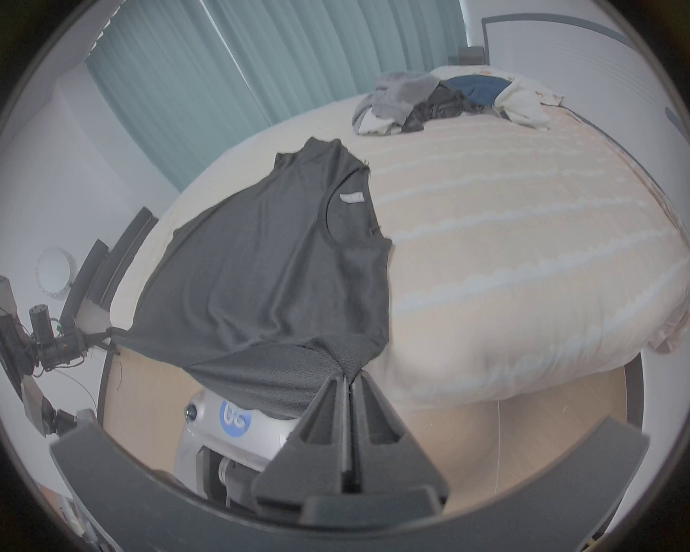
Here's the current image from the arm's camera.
Is it more than 500 mm from the camera to the point at (313,110)? Write 1 for yes and 0 for no.
1
I want to know how far the point at (266,252) is from the camera.
245 mm
Is the gap between the camera and the point at (254,232) smaller than 390 mm? Write 1 for yes and 0 for no.
1
For this image, determine the depth of the point at (389,358).
142 mm
